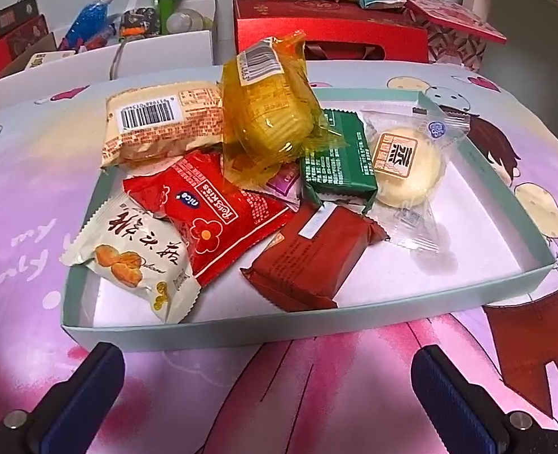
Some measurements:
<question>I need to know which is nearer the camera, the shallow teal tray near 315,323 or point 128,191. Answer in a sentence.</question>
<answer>Between the shallow teal tray near 315,323 and point 128,191, the lens is nearest to the shallow teal tray near 315,323.</answer>
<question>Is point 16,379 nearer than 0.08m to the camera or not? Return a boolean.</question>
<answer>false</answer>
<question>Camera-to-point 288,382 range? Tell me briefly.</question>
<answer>Point 288,382 lies at roughly 0.16m from the camera.</answer>
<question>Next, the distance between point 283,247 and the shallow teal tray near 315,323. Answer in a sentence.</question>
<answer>The real-world distance between point 283,247 and the shallow teal tray near 315,323 is approximately 0.04m.</answer>
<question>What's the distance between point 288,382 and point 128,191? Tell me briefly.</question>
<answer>As the crow flies, point 288,382 to point 128,191 is 0.15m.</answer>
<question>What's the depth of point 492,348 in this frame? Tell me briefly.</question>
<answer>The distance between the lens and point 492,348 is 0.16m.</answer>
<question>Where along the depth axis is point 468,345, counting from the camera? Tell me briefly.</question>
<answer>Point 468,345 lies at roughly 0.17m from the camera.</answer>
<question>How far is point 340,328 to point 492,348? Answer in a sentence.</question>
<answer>A straight line from point 340,328 to point 492,348 would be 0.09m long.</answer>
